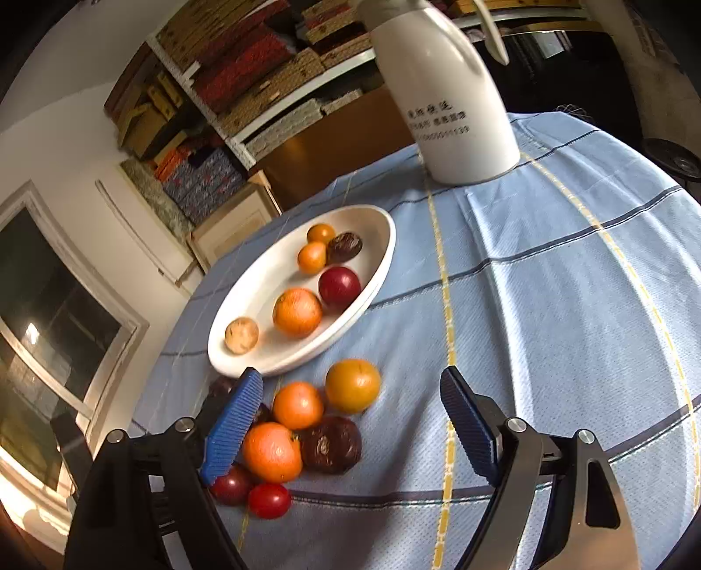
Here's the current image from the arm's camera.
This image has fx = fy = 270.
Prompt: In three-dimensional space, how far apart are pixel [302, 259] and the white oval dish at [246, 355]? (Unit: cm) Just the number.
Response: 12.8

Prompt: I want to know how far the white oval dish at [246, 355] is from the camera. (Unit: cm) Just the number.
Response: 27.8

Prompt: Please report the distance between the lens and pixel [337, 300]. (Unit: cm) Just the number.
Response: 23.3

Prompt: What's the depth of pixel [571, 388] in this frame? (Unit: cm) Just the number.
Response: 10.8

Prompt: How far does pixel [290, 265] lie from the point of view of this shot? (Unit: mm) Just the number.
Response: 383

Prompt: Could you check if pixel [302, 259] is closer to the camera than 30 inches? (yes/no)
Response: Yes.

